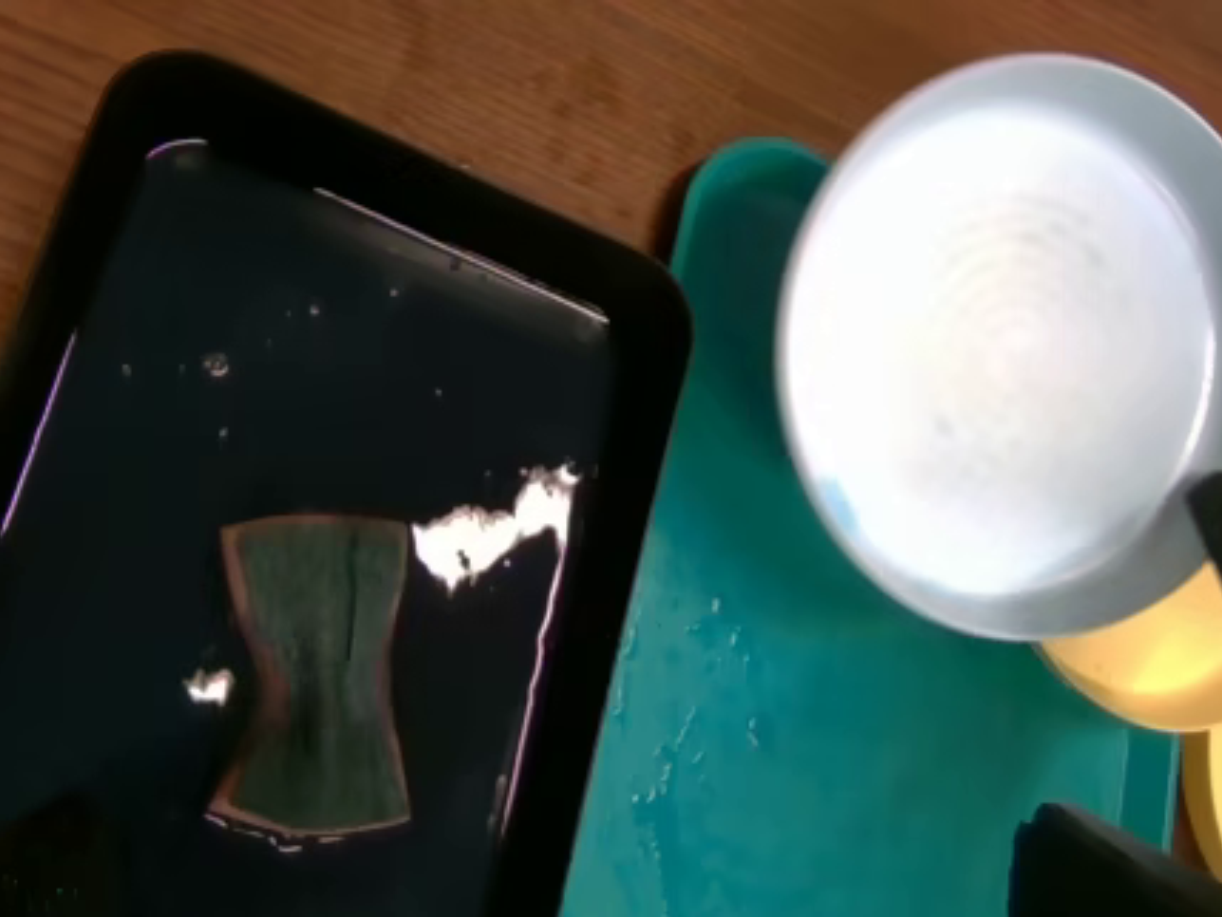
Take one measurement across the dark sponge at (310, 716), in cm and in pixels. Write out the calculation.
Physical span ≈ 9.2 cm
Edges: (310, 516), (310, 838)
Span in pixels = 838 - 516 = 322 px
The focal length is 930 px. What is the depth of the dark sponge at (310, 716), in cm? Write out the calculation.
Depth = focal length · physical span / span in pixels = 930 · 9.2 / 322 = 26.6 cm
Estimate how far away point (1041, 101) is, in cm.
29.4
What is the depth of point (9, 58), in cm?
26.9
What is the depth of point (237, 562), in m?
0.265
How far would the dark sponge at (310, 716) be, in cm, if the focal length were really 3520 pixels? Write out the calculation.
Depth = focal length · physical span / span in pixels = 3520 · 9.2 / 322 = 100.6 cm
